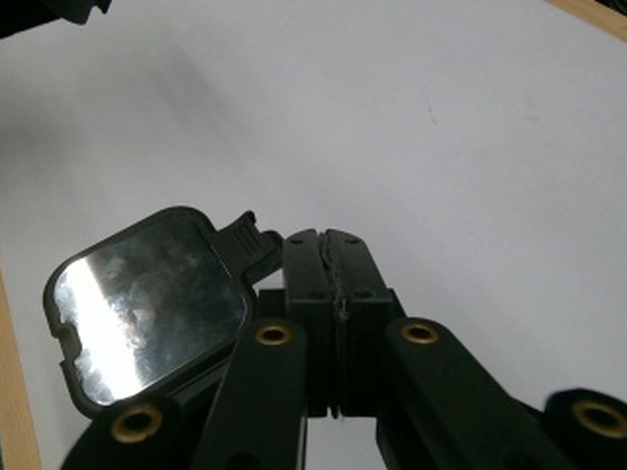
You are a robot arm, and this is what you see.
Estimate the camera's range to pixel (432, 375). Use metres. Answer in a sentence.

Relative to the camera, pixel (432, 375) sits at a depth of 0.062 m.

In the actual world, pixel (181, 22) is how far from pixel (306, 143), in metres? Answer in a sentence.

Taking depth into account, pixel (181, 22) and pixel (306, 143) are 0.207 m apart.

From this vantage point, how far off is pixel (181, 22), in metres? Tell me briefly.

The depth at pixel (181, 22) is 0.407 m.

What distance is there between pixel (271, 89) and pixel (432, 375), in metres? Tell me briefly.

distance from pixel (271, 89) to pixel (432, 375) is roughly 0.327 m

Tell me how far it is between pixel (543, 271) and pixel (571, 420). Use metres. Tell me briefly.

Pixel (543, 271) and pixel (571, 420) are 0.227 m apart.

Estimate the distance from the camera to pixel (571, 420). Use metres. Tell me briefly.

The range from the camera to pixel (571, 420) is 0.057 m.

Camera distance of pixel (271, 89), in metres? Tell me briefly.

The camera's distance to pixel (271, 89) comes out to 0.352 m.

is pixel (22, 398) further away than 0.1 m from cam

yes

